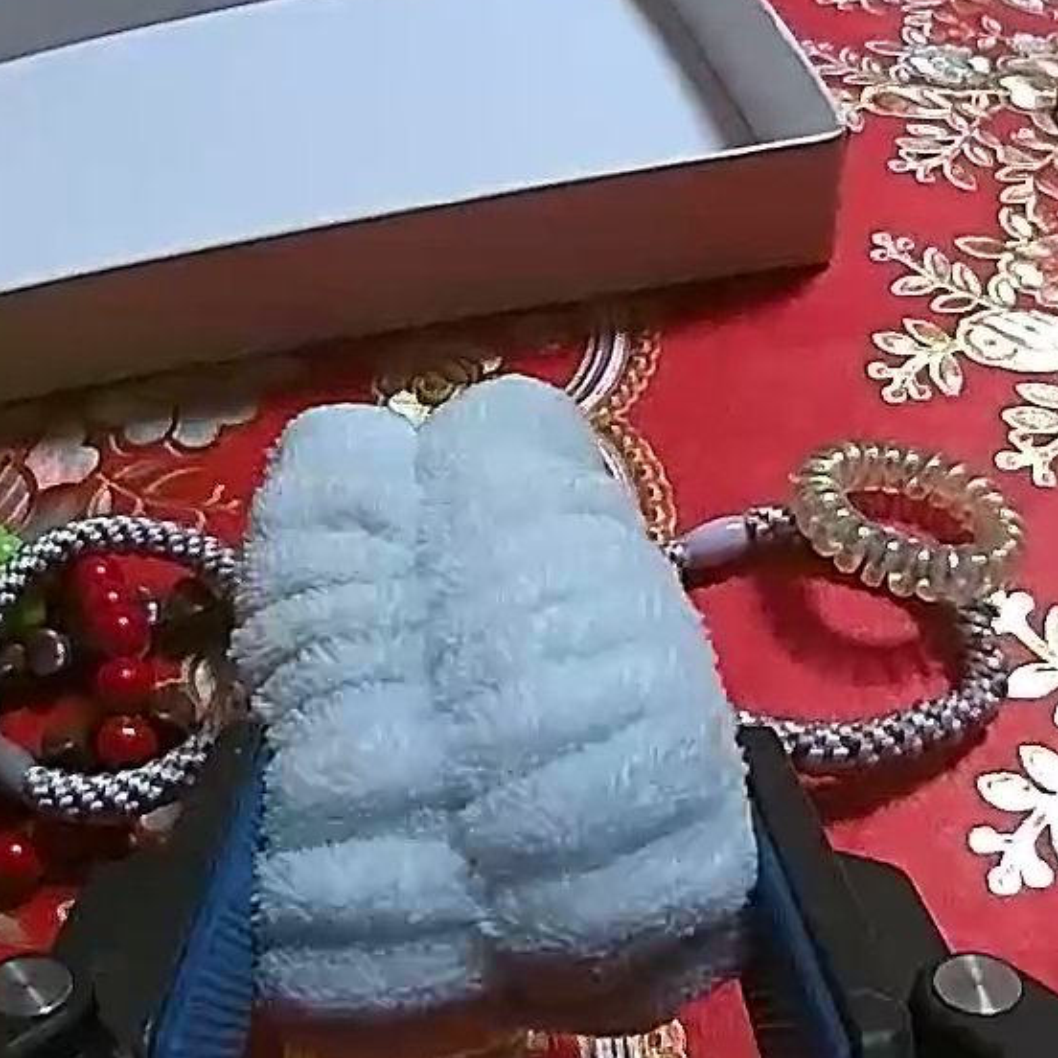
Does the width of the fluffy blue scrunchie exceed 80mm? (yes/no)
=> No.
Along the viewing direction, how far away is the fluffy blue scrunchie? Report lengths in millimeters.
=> 103mm.
